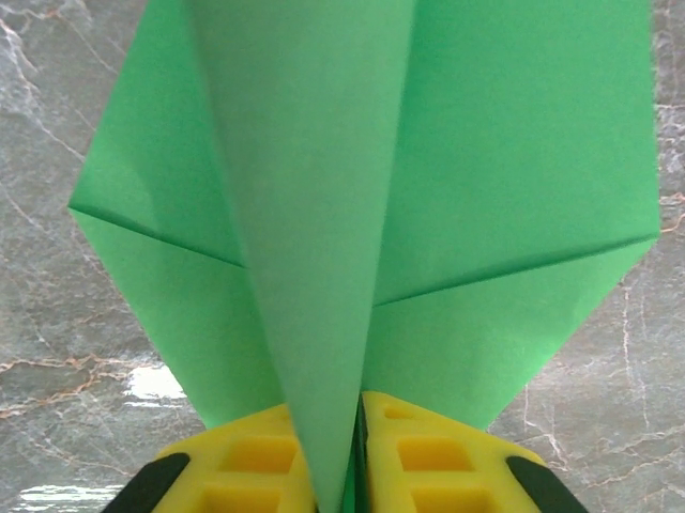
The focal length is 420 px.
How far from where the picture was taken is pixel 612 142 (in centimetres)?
7.8

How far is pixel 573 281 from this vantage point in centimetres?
8.7

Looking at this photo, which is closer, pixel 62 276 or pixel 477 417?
pixel 62 276

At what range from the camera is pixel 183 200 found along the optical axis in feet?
0.240

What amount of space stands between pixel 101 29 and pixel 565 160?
82mm

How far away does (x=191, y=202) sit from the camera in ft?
0.240

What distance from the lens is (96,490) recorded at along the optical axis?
93 mm

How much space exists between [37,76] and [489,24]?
0.239 feet

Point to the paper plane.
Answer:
(321, 214)

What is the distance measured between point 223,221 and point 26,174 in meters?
0.033

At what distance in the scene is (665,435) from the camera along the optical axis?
4.24 inches

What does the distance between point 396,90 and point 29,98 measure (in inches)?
2.31

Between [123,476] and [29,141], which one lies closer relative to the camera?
[29,141]

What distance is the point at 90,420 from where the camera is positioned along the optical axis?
0.286 ft

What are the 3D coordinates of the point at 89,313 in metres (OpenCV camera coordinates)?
(-0.049, 0.012, 0.079)

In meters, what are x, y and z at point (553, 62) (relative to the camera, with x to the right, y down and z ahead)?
(0.036, -0.033, 0.072)

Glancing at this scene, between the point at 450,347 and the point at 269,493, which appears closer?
the point at 269,493

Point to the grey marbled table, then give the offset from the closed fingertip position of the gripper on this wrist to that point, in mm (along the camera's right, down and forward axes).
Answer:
[43,160], offset (-51, -51, -24)

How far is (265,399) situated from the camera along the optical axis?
8.8 cm
